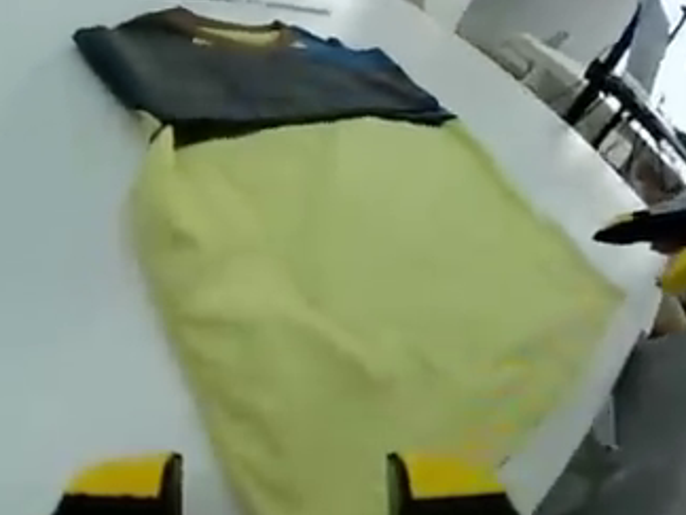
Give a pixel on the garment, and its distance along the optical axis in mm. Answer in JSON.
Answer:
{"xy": [358, 280], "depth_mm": 229}

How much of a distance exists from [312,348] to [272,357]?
0.064 feet

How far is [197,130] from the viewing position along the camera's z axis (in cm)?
25.3

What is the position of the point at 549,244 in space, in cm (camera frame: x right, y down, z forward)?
(18.2, -1.2, 36.2)

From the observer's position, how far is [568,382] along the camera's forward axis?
25.4 centimetres

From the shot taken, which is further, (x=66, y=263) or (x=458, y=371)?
(x=458, y=371)

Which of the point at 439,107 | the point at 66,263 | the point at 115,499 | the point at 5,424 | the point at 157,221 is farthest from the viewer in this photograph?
the point at 439,107

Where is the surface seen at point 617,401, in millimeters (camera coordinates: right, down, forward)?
(212, 105, 280)

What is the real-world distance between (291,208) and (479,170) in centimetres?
22.3

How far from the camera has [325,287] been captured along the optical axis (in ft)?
0.704

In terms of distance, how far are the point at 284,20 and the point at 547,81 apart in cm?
240.2

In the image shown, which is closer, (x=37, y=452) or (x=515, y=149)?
(x=37, y=452)

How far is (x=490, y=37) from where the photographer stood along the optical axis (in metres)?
4.615

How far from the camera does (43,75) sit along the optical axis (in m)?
0.240

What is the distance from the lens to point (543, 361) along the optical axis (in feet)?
0.833

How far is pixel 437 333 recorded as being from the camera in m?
0.228

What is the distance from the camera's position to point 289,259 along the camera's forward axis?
21.6 centimetres

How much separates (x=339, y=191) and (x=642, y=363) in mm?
293
